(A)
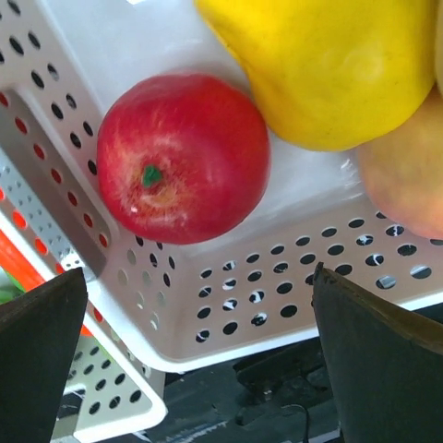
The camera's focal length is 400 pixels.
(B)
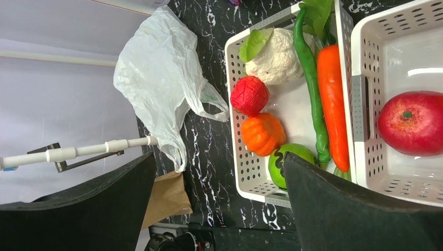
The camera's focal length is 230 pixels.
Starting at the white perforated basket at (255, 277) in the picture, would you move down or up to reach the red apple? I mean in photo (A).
up
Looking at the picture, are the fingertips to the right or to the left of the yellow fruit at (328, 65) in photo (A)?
left
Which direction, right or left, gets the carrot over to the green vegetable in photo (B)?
left
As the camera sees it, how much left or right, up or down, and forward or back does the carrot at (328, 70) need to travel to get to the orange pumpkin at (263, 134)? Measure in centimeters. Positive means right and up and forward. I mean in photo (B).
(-7.5, -9.0, +8.0)
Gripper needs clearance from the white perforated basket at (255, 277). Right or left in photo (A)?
left
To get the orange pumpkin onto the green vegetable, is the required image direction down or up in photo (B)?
up
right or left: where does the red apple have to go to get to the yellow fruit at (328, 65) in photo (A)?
right
